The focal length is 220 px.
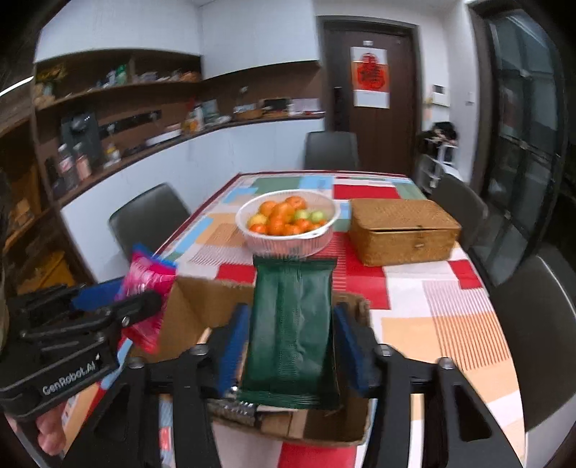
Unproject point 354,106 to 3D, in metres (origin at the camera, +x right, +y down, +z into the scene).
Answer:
(0.625, -1.402, 1.819)

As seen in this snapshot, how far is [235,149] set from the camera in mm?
1832

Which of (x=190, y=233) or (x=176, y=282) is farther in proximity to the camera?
(x=190, y=233)

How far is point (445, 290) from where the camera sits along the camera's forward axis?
378 mm

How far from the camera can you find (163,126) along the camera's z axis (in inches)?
57.68

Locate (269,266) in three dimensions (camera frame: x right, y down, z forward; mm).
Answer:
(-13, 11, 129)

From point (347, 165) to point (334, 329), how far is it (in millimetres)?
1534

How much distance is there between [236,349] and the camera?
8.6cm

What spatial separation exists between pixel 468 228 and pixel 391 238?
0.328 metres

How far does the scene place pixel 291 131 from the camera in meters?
1.669

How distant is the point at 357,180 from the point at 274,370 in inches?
36.80

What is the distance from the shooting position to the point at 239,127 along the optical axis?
1.710 meters

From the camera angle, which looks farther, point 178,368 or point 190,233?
point 190,233

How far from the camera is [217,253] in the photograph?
0.545m

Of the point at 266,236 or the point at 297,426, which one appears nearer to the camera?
the point at 297,426

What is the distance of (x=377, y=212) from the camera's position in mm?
467

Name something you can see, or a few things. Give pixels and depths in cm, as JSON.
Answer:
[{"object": "upright dark green packet", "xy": [292, 335], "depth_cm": 10.9}]

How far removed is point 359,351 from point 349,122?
2334mm
